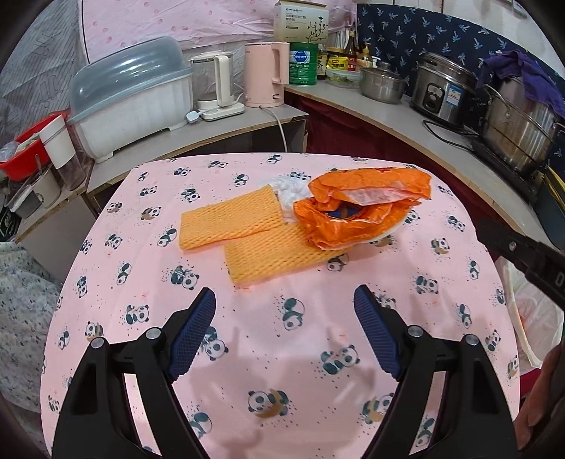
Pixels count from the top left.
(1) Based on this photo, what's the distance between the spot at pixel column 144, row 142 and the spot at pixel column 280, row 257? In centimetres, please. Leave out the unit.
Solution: 58
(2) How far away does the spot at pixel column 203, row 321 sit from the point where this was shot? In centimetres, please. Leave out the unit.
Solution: 10
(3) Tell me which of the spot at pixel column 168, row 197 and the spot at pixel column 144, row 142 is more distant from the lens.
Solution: spot at pixel column 144, row 142
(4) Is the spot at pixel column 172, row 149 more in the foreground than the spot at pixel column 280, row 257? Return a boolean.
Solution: false
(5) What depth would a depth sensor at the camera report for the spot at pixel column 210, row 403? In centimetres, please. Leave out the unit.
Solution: 14
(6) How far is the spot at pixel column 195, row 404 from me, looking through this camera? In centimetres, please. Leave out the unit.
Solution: 14
